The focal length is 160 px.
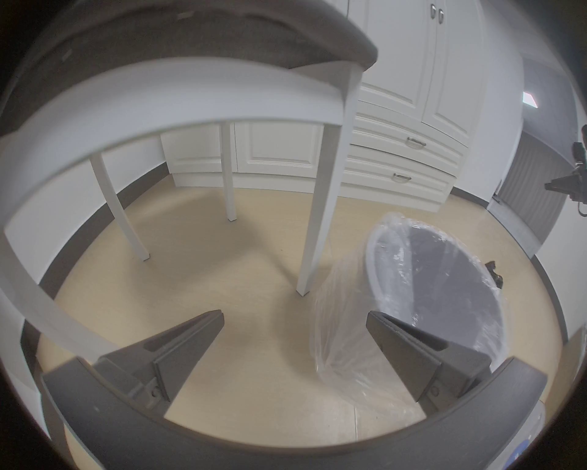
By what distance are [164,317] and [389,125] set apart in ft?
3.223

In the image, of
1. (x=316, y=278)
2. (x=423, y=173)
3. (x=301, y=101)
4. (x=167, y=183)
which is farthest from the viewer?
(x=167, y=183)

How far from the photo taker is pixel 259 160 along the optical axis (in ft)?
2.175

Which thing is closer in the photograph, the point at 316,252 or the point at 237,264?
the point at 316,252

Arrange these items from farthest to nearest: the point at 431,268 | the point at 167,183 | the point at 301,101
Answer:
the point at 167,183 → the point at 431,268 → the point at 301,101

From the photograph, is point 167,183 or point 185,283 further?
point 167,183

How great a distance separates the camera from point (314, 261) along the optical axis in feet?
0.942

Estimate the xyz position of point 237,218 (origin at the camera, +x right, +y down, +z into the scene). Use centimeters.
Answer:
(-21.0, -7.0, 58.0)

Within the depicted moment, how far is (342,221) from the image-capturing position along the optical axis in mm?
620

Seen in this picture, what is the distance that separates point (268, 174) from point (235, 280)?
1.714ft

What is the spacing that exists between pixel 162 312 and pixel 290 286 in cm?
32.0

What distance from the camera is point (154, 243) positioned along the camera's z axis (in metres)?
0.439

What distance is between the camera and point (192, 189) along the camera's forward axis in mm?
731

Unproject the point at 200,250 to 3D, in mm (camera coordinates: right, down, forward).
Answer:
(-279, 43, 442)

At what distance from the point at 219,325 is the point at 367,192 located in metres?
0.845

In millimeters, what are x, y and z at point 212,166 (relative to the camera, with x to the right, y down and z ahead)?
(-382, -334, 677)

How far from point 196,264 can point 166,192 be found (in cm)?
60.1

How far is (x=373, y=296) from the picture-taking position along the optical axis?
11.8 centimetres

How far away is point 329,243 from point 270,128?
514 millimetres

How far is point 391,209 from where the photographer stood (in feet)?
2.439

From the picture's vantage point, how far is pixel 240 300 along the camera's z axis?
34.1cm

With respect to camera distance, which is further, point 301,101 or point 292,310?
point 292,310

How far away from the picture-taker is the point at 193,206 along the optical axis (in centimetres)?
62.0
